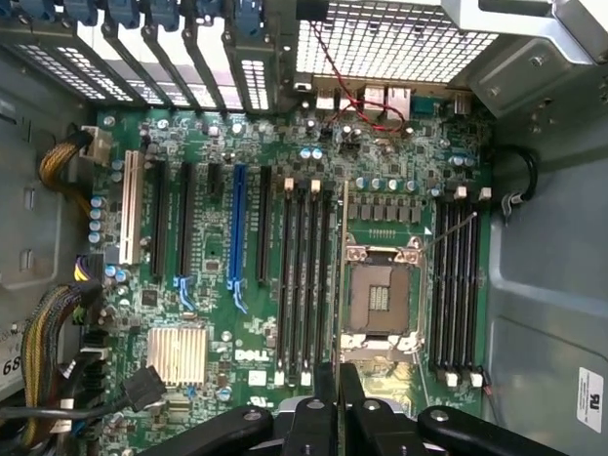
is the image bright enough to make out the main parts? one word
Yes
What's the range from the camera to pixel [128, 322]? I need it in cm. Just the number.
30.2
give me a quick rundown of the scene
An open desktop computer case with a green Dell motherboard inside, seen from above. Expansion slots are on the left, with memory slots on both sides of an uncovered CPU socket, and cable bundles run along the left wall. A black gripper reaches in from the bottom edge.
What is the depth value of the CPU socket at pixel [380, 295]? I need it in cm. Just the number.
31.2
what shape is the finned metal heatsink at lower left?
It's roughly square when seen from above.
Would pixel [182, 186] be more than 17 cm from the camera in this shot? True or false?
True.
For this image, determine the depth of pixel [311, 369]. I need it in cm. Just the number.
30.4
